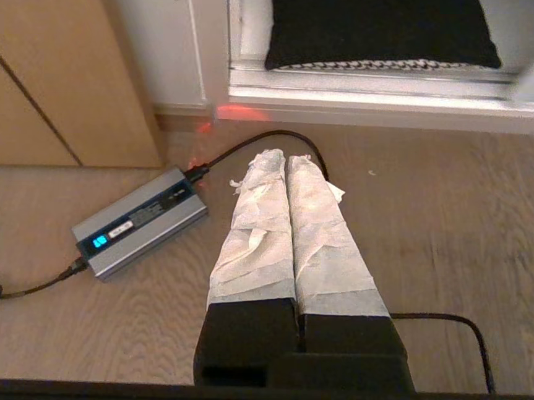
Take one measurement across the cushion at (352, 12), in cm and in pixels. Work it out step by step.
Actual size ≈ 40.7 cm
Opposite edges: (273, 12), (483, 12)
Apparent size = 483 − 273 = 210 px
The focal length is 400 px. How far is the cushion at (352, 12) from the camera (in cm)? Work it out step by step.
Distance from the camera = focal length × actual size / apparent size = 400 × 40.7 / 210 = 77.5 cm
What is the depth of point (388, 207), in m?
0.775
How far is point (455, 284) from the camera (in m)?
0.713
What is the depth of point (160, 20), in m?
0.609
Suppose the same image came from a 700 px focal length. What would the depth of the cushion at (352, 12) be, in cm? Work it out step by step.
Distance from the camera = focal length × actual size / apparent size = 700 × 40.7 / 210 = 135.7 cm
